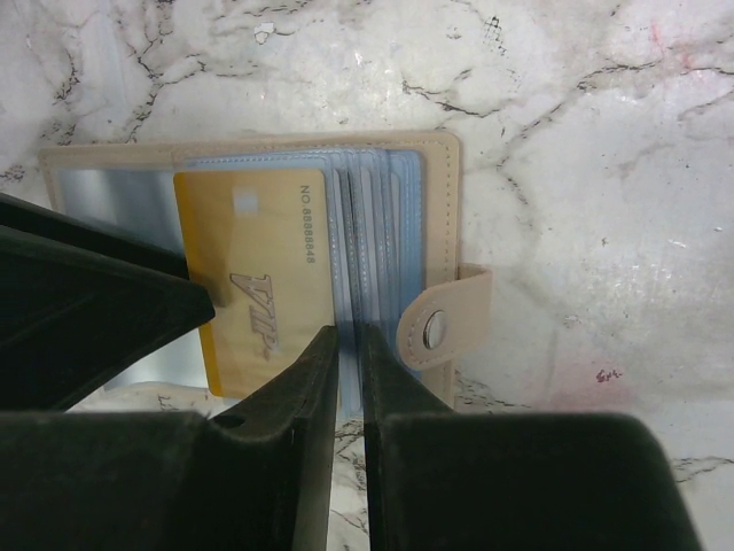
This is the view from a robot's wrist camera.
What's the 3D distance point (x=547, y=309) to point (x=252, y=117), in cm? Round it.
12 cm

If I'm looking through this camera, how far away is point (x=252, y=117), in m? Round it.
0.15 m

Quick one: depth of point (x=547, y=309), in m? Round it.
0.14 m

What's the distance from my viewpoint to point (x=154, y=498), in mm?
30 mm

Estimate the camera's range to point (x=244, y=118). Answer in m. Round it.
0.15 m

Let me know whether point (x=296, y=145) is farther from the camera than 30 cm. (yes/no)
no

